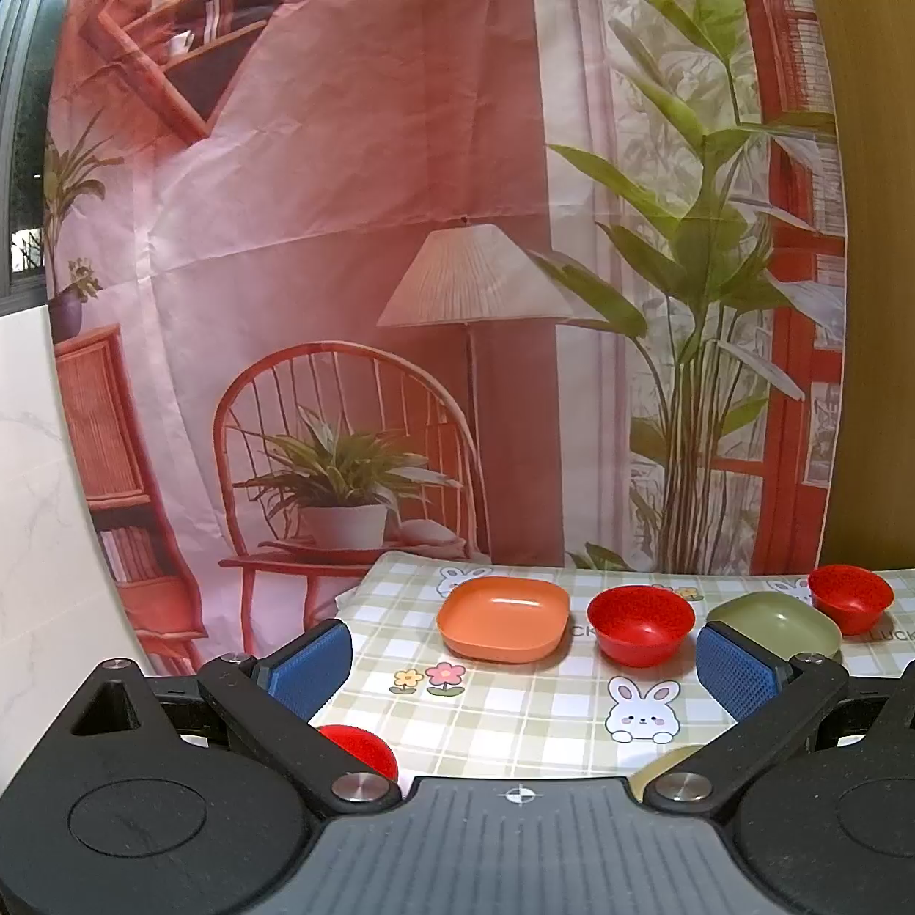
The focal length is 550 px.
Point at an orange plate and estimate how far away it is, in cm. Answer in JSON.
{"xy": [496, 616], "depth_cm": 65.2}
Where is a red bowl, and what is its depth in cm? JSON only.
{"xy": [643, 623], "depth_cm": 61.0}
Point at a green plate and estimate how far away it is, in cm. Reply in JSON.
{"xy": [773, 620], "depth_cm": 60.0}
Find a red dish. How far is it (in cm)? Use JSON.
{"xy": [358, 743], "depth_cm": 40.9}
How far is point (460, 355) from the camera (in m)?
0.67
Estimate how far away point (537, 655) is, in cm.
56.1
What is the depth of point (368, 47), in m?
0.47
